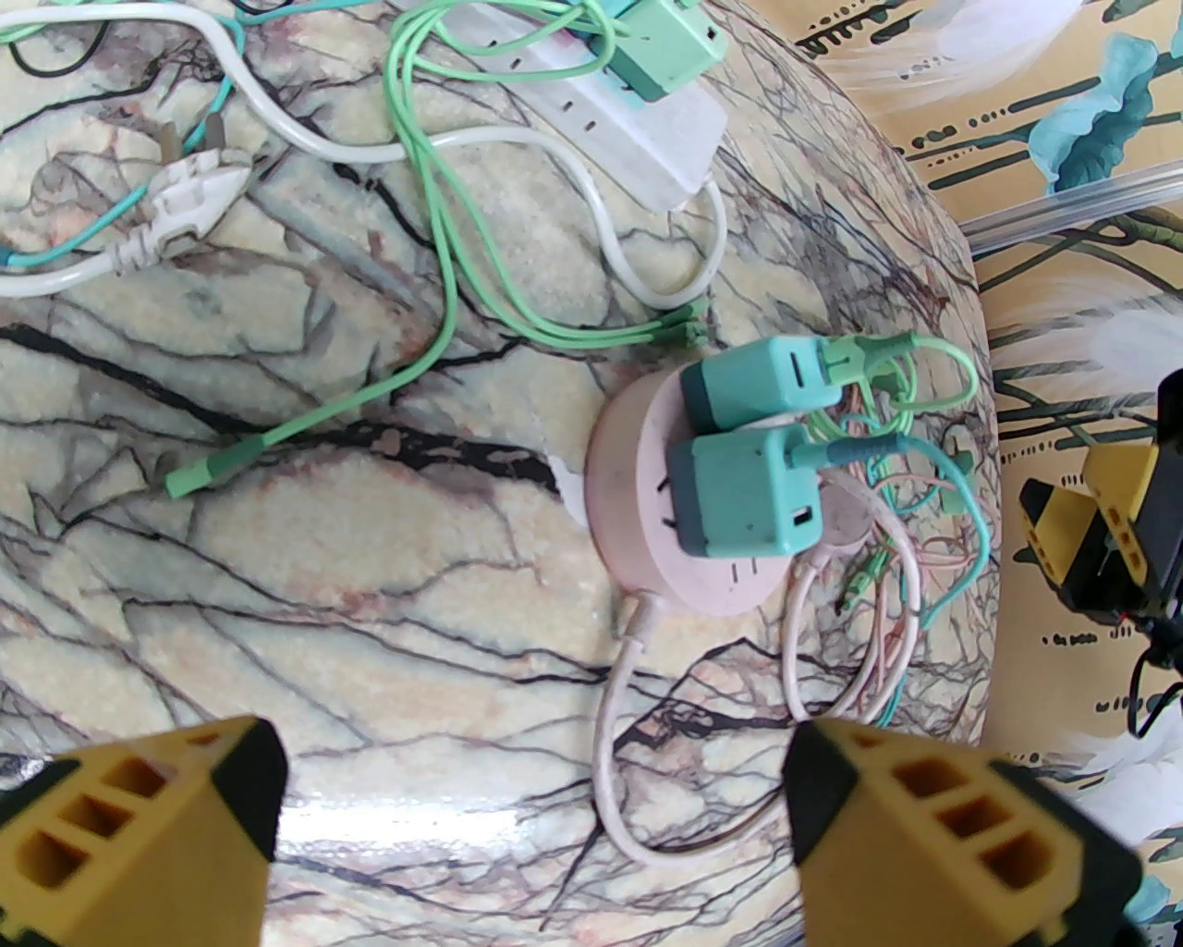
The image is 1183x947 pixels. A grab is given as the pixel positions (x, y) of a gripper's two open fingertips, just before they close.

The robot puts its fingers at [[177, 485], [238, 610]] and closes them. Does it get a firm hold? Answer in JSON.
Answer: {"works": false, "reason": "slips"}

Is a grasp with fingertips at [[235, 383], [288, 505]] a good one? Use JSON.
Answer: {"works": true}

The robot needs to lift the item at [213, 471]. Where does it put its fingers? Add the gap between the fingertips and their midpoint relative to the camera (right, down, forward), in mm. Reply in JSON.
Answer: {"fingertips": [[247, 399], [282, 487]], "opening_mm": 28, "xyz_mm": [-79, -4, 166]}

